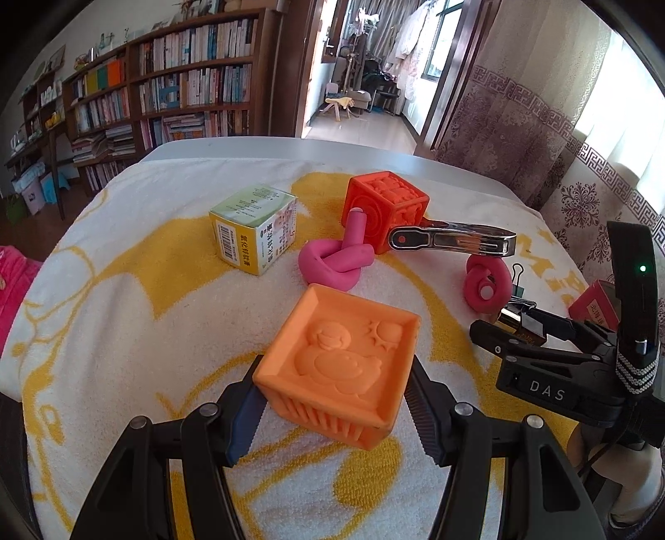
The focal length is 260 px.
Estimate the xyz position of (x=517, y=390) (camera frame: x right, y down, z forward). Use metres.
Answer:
(0.102, 0.055, 0.111)

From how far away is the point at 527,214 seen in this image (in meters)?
0.381

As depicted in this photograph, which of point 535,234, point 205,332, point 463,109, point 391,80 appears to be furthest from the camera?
point 391,80

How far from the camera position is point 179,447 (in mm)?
60

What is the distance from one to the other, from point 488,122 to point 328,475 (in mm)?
657

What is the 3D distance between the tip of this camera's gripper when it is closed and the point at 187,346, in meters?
0.093

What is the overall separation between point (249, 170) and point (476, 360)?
32.4 cm

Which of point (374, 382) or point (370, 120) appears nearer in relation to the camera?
point (374, 382)

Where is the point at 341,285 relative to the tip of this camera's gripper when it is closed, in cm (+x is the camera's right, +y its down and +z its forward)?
(0.4, -3.9, 4.1)

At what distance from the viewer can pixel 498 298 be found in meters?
0.172

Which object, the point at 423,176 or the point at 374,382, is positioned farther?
the point at 423,176

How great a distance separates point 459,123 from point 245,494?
2.376ft

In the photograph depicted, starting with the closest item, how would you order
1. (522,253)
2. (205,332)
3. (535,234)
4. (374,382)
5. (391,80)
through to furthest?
(374,382), (205,332), (522,253), (535,234), (391,80)

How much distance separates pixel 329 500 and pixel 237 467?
49 millimetres

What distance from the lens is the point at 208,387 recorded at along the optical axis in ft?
0.408

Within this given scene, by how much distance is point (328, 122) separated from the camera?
2.715m

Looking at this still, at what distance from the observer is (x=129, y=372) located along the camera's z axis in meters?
0.115

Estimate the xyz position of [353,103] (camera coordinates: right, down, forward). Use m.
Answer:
(0.238, -2.674, 2.883)

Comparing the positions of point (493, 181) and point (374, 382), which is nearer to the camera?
point (374, 382)

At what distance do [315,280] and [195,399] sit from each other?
10.6cm

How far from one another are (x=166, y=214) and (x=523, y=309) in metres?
0.353

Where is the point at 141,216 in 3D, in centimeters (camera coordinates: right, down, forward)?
(-20.7, -8.1, 20.4)

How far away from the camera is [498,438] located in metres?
0.061

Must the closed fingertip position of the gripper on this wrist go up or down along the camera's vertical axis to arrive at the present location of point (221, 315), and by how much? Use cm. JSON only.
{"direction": "up", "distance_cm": 2.0}

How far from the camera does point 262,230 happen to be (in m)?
0.157

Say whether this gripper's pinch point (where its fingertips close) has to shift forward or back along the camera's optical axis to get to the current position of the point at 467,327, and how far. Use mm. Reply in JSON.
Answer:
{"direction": "forward", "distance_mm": 53}

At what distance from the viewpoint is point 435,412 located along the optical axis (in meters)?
0.075
